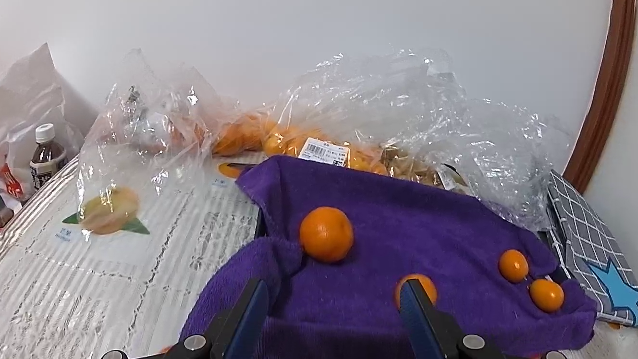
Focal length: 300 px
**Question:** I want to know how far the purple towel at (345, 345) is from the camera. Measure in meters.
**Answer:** About 0.143 meters

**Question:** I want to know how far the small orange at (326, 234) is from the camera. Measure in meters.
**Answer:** About 0.214 meters

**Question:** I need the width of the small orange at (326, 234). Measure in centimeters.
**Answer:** About 4.1 centimeters

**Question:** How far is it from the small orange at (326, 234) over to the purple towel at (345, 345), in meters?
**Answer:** About 0.089 meters

